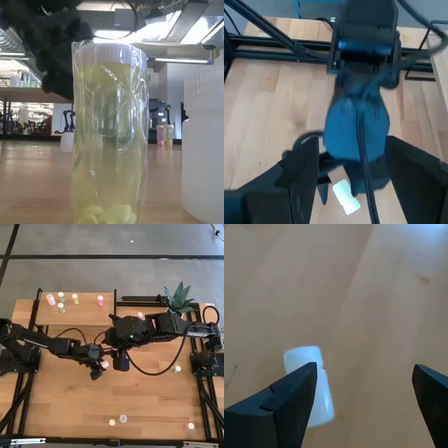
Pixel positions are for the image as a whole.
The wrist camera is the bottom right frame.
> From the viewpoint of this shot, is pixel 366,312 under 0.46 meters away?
yes
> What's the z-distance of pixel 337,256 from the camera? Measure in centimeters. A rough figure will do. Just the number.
23
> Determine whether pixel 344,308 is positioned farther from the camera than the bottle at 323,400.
yes
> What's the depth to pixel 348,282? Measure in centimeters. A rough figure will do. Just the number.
23
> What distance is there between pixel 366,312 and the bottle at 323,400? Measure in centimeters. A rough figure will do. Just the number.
11
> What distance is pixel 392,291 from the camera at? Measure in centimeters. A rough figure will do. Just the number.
24
